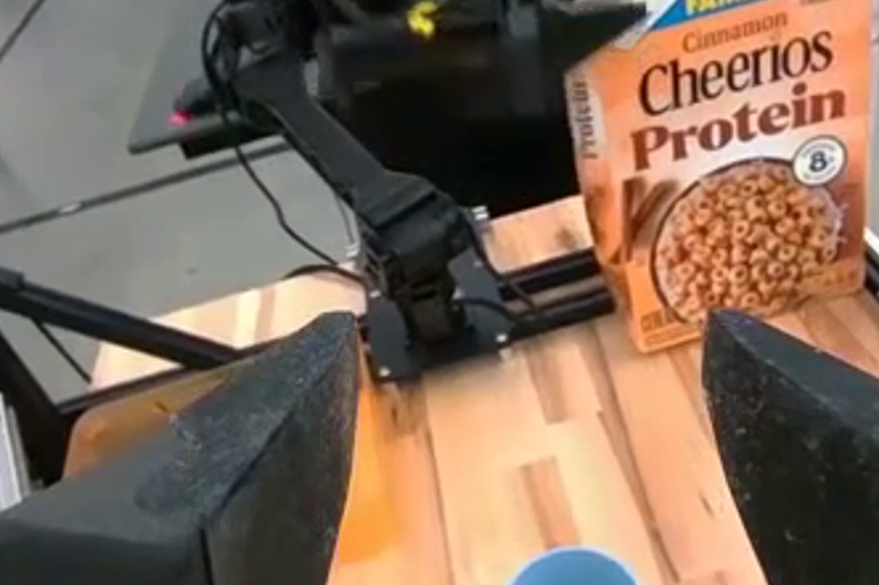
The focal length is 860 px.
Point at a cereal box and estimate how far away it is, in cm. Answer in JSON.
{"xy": [721, 101], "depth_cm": 62.2}
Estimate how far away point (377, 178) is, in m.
0.70
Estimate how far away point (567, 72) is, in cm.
59.4
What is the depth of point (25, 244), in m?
2.79
